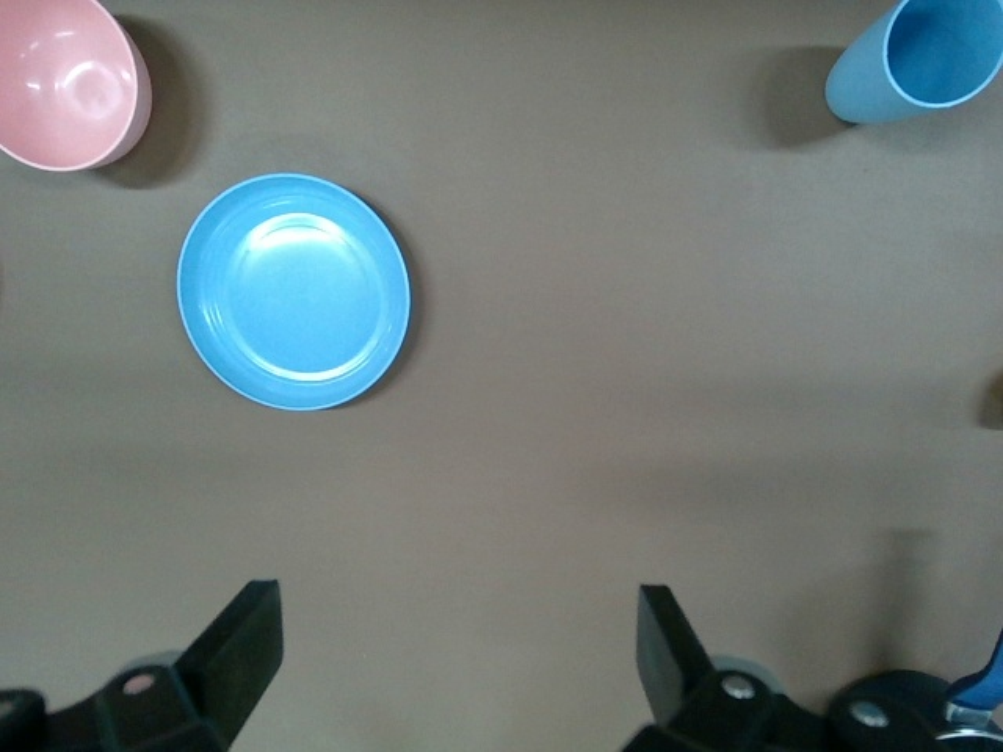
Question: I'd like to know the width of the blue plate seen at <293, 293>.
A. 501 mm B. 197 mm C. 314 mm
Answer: B

